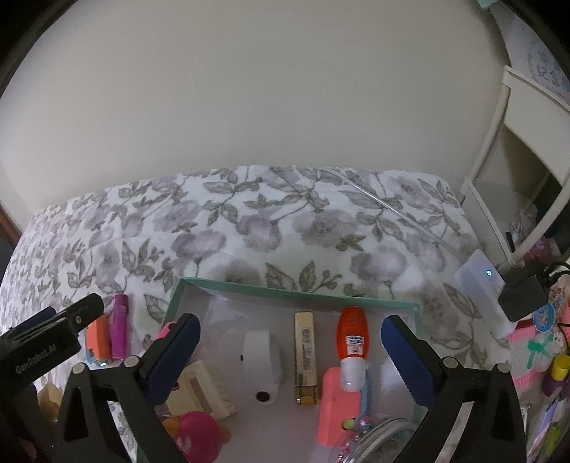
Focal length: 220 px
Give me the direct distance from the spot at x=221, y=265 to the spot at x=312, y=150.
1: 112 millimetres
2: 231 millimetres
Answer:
2
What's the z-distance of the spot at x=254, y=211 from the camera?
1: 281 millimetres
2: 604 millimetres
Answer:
1
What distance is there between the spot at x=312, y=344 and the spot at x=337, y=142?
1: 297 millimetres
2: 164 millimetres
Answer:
1
